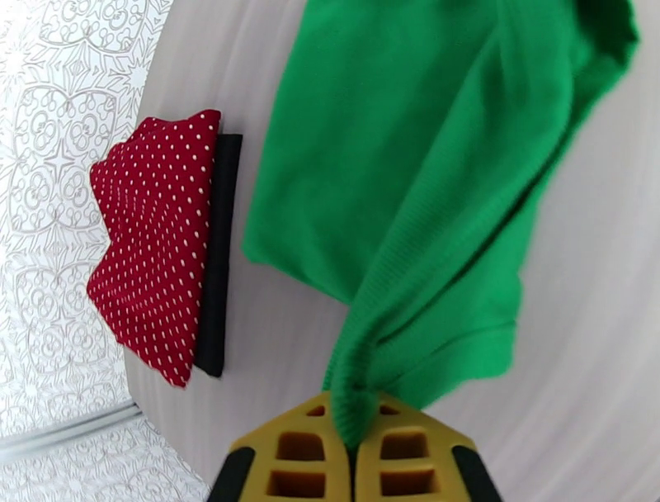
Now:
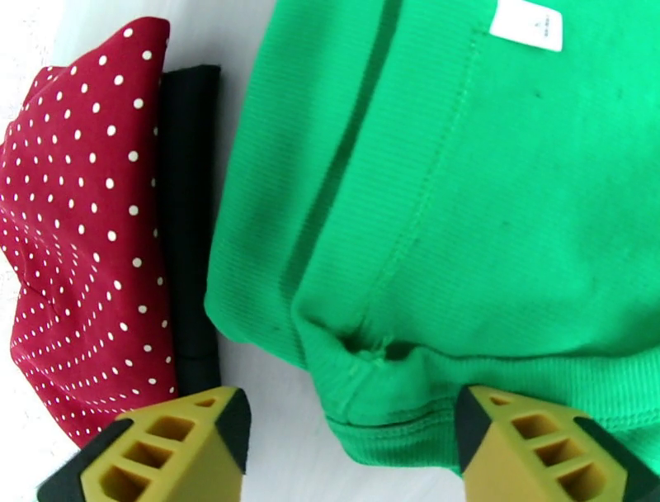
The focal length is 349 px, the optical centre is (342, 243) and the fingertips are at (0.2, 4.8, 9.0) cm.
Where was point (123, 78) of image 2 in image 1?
[200, 135]
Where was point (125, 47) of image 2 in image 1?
[201, 122]
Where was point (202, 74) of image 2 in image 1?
[235, 138]
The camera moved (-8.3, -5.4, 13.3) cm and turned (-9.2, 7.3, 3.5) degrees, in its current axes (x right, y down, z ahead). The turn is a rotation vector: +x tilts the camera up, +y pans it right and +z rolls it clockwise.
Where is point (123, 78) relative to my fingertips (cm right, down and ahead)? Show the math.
Match in image 1: (200, 135)
Lens distortion: small
Corrected for the turn = (200, 135) rotated by (9.2, -7.3, -3.5) degrees = (124, 72)
Shift in y = 72 - 78 = -6 px, too small to triangulate
Estimated depth ≈ 8.7 cm
Right of the camera ≈ -7.3 cm
Down from the camera ≈ -5.5 cm
Offset = (right, down, depth) - fingertips = (-7.3, -5.5, 8.7) - (0.2, 4.8, 9.0) = (-7.5, -10.3, -0.3) cm
Between the fingers? no
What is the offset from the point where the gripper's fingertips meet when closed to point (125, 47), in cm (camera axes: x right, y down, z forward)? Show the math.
Match in image 1: (201, 122)
Lens distortion: too large to triangulate
Estimated depth ≈ 8.3 cm
Right of the camera ≈ -7.3 cm
Down from the camera ≈ -6.6 cm
Offset = (right, down, depth) - fingertips = (-7.3, -6.6, 8.3) - (0.2, 4.8, 9.0) = (-7.5, -11.4, -0.7) cm
Between the fingers? no
